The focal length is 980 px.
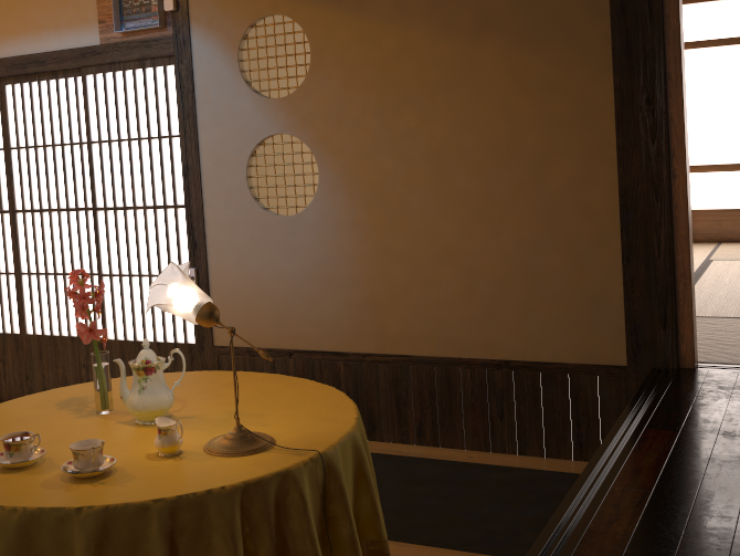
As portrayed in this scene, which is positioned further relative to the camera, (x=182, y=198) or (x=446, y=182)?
(x=182, y=198)

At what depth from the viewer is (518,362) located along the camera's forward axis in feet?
14.9

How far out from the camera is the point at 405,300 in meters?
4.74

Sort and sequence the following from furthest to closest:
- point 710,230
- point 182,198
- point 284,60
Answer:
1. point 710,230
2. point 182,198
3. point 284,60

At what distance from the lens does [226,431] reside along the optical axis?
111 inches

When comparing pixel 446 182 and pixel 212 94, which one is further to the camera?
pixel 212 94

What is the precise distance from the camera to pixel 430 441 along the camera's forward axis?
4800 mm

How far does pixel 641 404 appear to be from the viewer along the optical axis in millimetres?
3836

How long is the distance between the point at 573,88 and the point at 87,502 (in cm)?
281

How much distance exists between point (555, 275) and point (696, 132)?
831cm

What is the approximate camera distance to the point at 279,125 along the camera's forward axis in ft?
16.0

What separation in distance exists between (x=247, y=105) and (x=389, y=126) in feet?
2.60

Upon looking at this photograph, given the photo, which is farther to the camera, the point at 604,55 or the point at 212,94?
the point at 212,94

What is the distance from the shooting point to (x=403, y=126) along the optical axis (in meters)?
4.60

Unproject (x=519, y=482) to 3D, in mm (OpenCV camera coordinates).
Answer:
(628, 858, 4276)

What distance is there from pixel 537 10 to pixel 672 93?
68 centimetres

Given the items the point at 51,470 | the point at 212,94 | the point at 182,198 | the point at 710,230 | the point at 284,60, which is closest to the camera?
the point at 51,470

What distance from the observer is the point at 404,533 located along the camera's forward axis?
3805 millimetres

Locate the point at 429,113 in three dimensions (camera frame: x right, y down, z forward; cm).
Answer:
(28, -77, 454)

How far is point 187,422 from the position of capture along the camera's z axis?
2.94m

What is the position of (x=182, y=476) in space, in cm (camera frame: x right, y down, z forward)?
(-47, 50, 247)

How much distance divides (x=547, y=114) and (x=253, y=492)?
8.19 ft

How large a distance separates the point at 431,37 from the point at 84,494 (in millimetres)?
2829
